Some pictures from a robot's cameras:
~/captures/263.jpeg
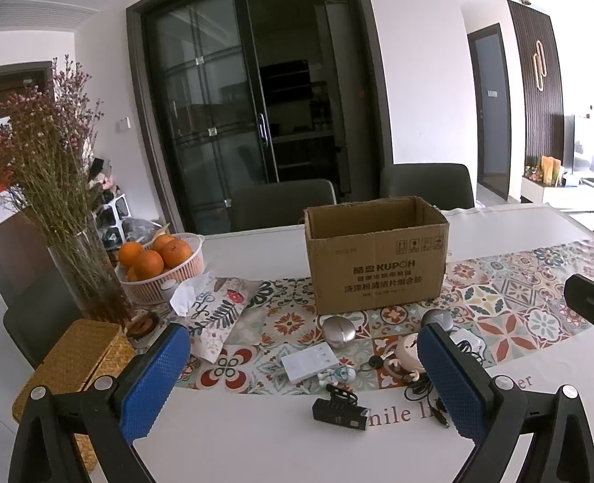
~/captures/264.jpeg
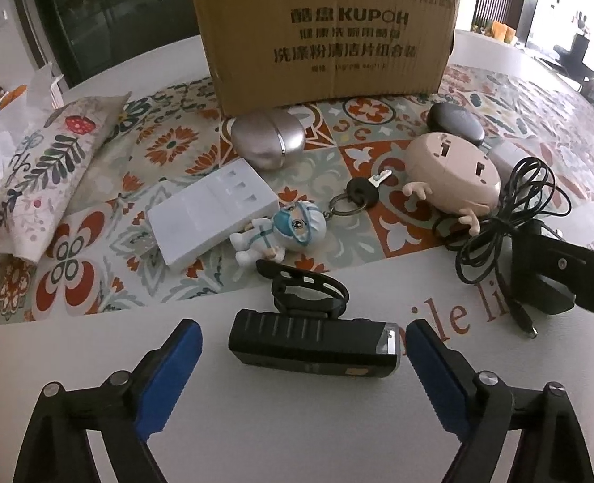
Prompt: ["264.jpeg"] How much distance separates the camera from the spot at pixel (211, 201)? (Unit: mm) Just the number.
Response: 159

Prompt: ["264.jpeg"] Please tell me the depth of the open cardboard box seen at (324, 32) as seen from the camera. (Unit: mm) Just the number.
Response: 169

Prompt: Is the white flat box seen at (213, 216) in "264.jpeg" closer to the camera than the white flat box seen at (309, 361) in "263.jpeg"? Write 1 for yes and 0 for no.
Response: 1

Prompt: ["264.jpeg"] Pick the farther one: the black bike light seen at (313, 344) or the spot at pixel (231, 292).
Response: spot at pixel (231, 292)

